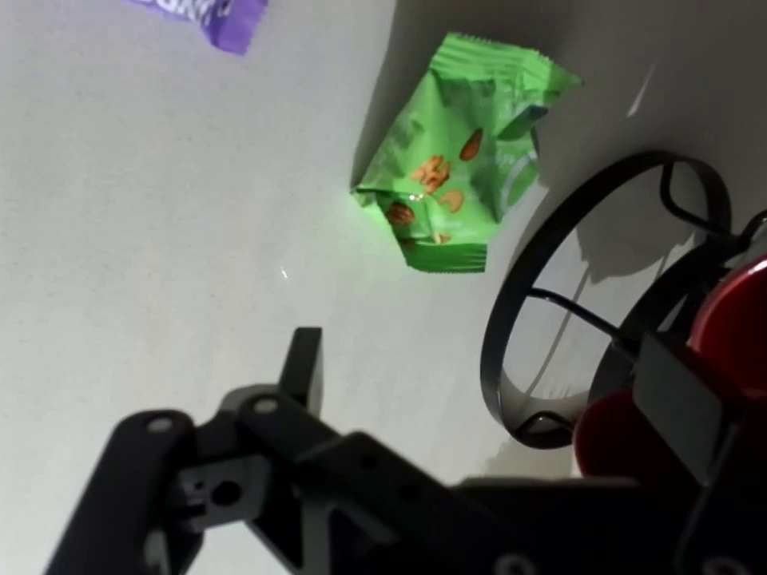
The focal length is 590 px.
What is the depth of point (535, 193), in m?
0.276
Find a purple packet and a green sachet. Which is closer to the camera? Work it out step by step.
Purple packet: pixel (226, 33), depth ≈ 16.9 cm
Green sachet: pixel (450, 172), depth ≈ 19.8 cm
Depths: 16.9 < 19.8
Closer to the camera: purple packet
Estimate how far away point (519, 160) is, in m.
0.233
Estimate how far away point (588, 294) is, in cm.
33.8
